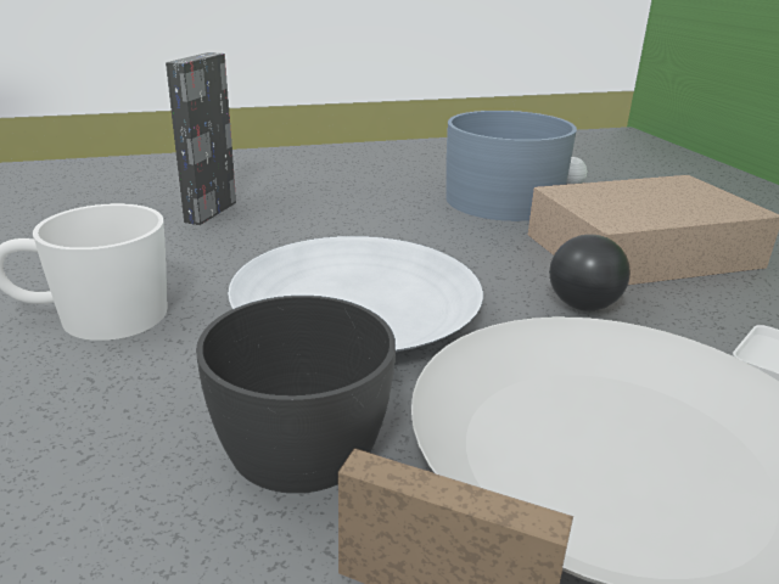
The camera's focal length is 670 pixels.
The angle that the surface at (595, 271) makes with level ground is 64°.
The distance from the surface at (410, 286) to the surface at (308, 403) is 293 mm.
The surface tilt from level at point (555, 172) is 88°.
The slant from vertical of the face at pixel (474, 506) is 89°.
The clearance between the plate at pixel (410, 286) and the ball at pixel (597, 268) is 62 mm.
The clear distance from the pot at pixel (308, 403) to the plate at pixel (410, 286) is 21 mm.
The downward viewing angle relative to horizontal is 27°.
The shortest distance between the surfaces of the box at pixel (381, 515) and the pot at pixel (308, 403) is 34 mm.
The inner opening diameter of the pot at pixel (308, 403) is 110 mm.
